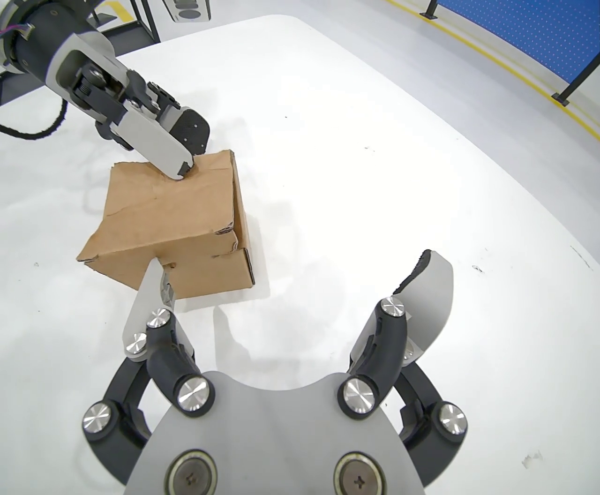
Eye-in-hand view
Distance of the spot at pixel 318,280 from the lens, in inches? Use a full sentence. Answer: In camera coordinates, the spot at pixel 318,280 has a depth of 8.1in.
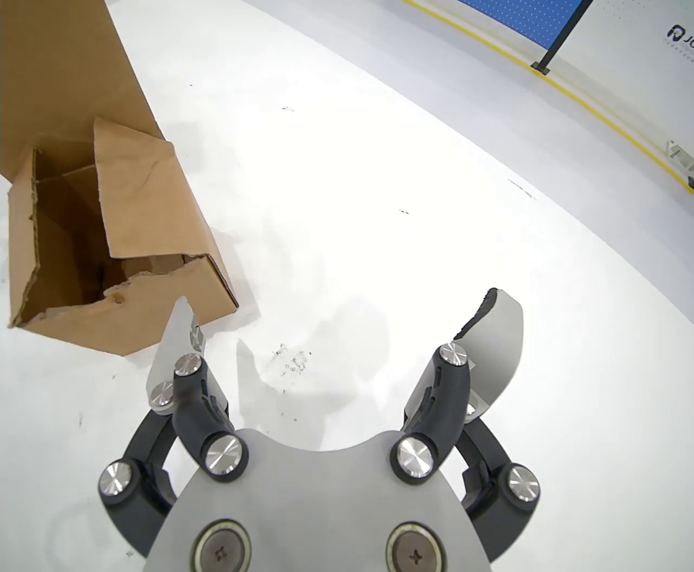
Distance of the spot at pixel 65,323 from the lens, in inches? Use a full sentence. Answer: In camera coordinates, the spot at pixel 65,323 has a depth of 4.6in.
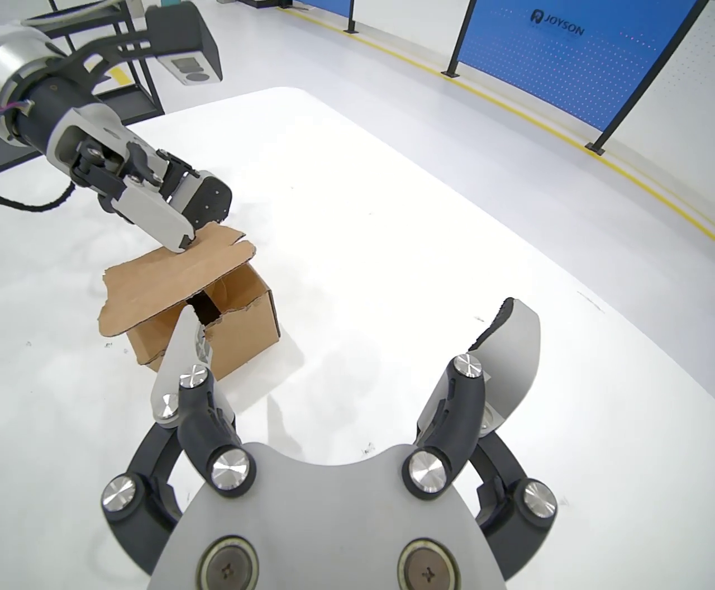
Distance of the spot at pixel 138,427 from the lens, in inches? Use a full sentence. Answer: In camera coordinates, the spot at pixel 138,427 has a depth of 8.0in.
